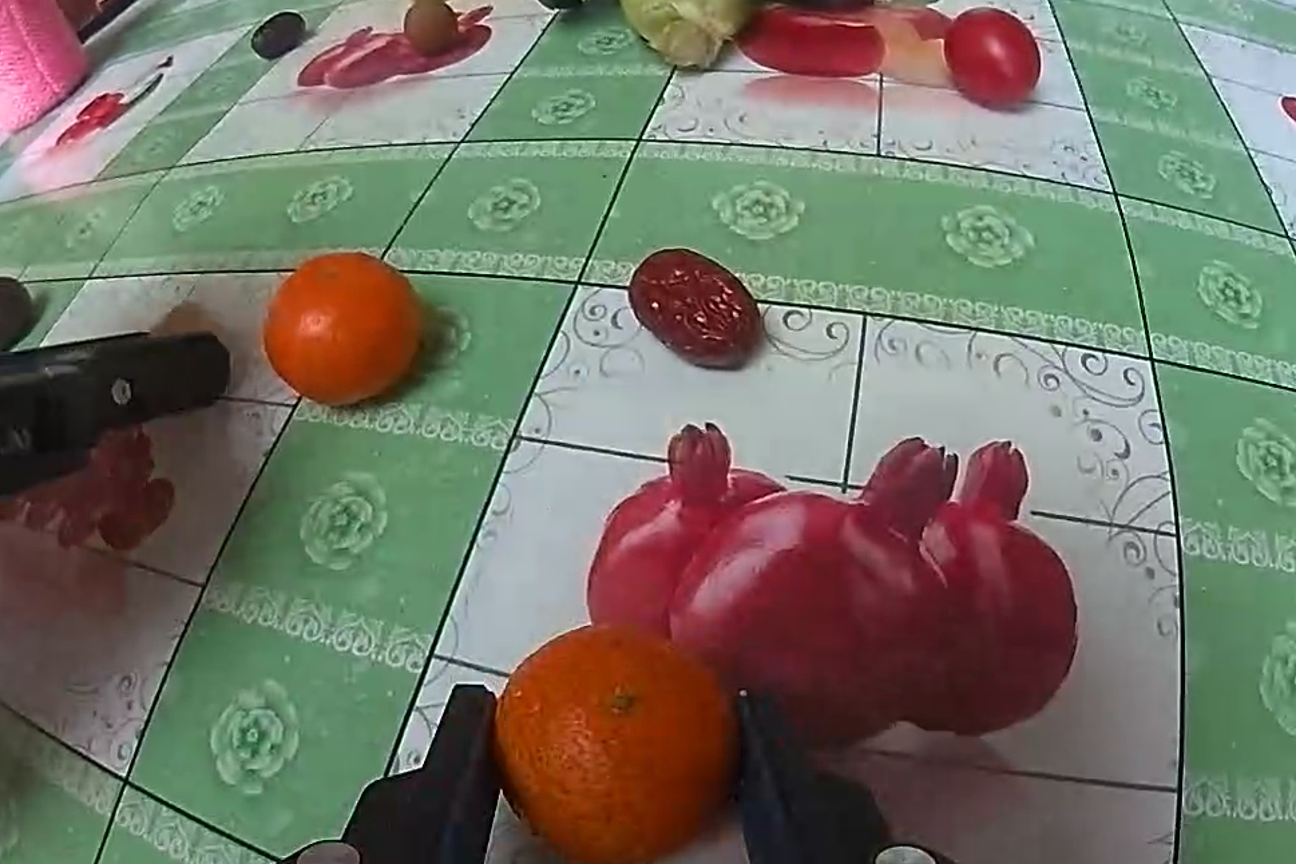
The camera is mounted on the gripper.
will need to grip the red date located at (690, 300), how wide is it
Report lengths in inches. I'd estimate 0.8 in.
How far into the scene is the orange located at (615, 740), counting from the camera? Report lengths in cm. 10.1 cm or so.
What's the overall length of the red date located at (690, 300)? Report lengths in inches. Somewhere around 1.2 in.
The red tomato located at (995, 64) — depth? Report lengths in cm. Somewhere near 19.4 cm.
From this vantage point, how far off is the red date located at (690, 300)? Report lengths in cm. Maybe 16.2 cm.
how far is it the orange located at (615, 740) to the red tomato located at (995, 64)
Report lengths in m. I get 0.212 m.
